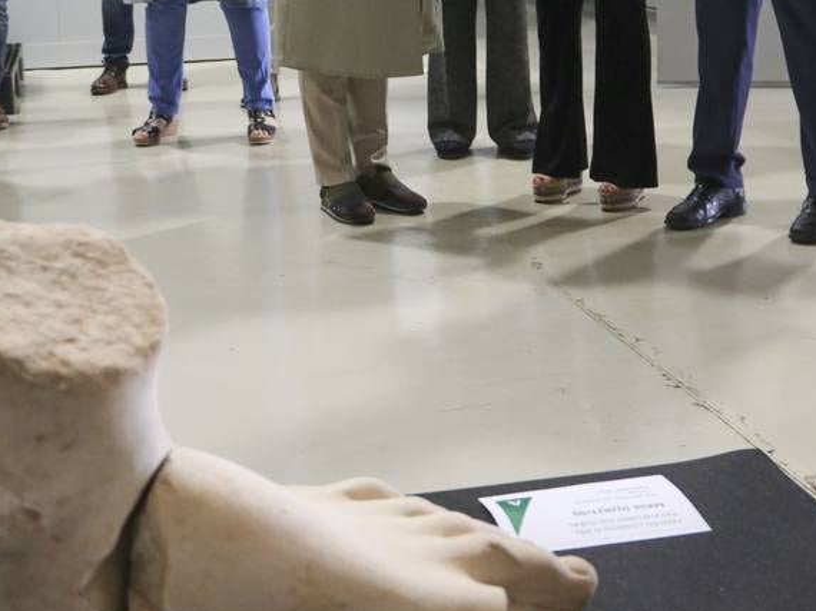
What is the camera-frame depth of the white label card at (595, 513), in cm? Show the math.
Edges: (499, 526), (691, 500)
True size parallel to the image plane ≈ 22.9 cm
Apparent size = √((691 − 499)² + (526 − 500)²) = 194 px
Focal length ≈ 1510 px
Distance from the camera = focal length × true size ÷ apparent size = 1510 × 22.9 ÷ 194 = 178.2 cm
